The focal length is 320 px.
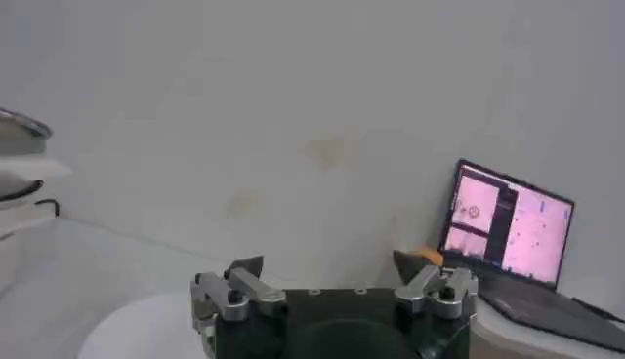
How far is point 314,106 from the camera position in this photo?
70.3cm

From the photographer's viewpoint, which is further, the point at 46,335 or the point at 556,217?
the point at 556,217

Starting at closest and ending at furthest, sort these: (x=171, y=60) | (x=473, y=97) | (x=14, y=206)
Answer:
(x=14, y=206) < (x=171, y=60) < (x=473, y=97)

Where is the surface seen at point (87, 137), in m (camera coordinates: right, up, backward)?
(-0.481, 0.100, -0.666)

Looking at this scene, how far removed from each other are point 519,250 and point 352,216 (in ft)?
1.38

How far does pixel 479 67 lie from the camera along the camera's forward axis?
2.424 ft

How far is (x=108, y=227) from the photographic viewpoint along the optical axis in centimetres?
68.6

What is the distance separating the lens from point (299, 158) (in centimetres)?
71.7

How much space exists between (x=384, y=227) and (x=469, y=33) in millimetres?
489

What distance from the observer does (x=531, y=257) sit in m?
0.78

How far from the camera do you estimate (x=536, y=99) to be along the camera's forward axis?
77.3cm

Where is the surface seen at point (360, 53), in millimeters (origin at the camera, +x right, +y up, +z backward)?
(101, 288, -697)

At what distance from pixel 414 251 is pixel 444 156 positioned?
237 millimetres

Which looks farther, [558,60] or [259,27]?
[558,60]

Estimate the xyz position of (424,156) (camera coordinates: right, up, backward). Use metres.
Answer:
(0.260, 0.066, -0.755)

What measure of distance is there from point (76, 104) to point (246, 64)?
1.199ft

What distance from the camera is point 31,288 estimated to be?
0.45 metres

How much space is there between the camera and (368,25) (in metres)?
0.69

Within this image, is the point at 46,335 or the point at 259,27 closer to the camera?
the point at 46,335

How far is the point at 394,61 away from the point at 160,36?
1.634 ft

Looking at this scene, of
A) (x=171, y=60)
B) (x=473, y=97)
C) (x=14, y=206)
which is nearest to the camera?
(x=14, y=206)

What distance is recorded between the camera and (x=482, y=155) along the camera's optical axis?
2.546ft

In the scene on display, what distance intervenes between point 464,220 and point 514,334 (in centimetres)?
33.1
